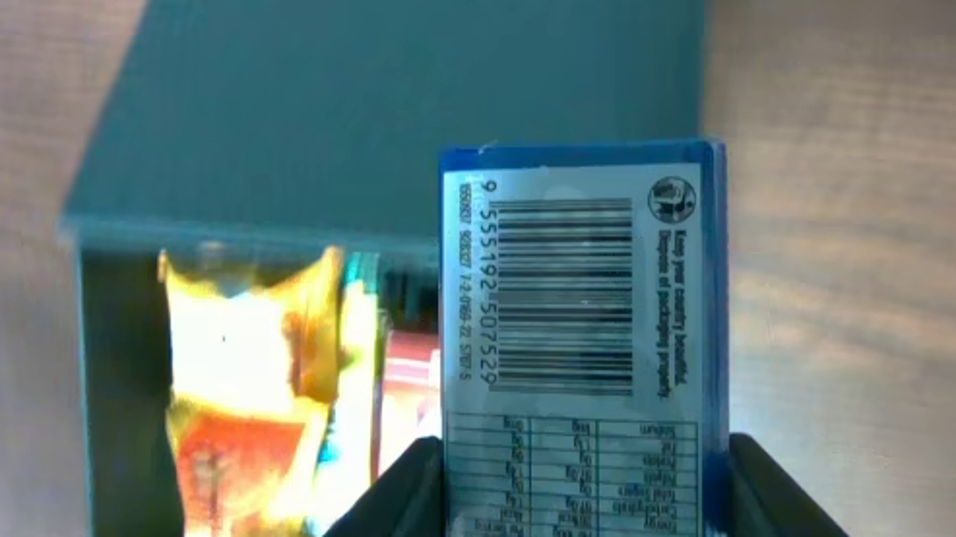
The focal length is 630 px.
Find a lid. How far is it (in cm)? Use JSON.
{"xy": [367, 37], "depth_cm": 20.9}
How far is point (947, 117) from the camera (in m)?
0.237
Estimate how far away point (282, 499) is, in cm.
23.4
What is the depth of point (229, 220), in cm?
19.4
